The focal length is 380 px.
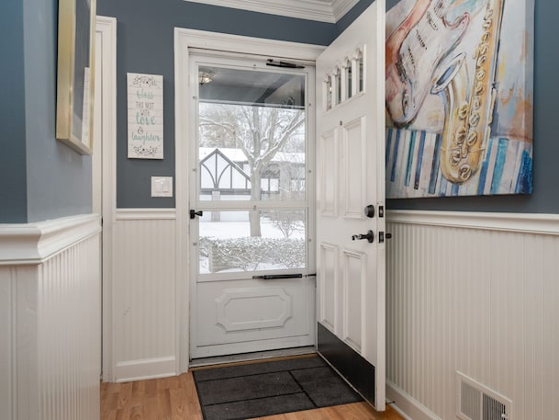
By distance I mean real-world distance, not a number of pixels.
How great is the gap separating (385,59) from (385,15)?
0.20m

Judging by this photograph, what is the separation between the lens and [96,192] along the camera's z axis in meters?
2.22

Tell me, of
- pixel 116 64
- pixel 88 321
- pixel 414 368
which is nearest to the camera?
pixel 88 321

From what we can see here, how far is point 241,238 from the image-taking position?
260 cm

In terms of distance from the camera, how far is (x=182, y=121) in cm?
235

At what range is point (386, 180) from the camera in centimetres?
202

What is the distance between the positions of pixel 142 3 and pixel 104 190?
44.9 inches

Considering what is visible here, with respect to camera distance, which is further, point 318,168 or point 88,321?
point 318,168

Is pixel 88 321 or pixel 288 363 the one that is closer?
pixel 88 321

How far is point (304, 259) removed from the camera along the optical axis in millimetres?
2736

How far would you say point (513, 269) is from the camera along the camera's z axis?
1.31 metres

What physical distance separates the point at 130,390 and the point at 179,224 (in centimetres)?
97

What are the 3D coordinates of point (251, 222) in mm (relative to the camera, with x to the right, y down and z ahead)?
(-194, 88, 2608)

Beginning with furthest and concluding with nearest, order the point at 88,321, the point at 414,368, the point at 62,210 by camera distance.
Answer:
the point at 414,368 > the point at 88,321 > the point at 62,210

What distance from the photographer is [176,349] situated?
235 centimetres

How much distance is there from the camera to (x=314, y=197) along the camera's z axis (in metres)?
2.71

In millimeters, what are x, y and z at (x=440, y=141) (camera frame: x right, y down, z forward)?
(684, -293, 1627)

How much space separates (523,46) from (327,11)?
1.68m

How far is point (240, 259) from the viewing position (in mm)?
2608

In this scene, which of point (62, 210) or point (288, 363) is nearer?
point (62, 210)

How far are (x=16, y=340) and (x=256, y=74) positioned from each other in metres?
2.25

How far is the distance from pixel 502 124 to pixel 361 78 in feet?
2.85

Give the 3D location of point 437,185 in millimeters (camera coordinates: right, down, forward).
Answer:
(677, -106, 1639)
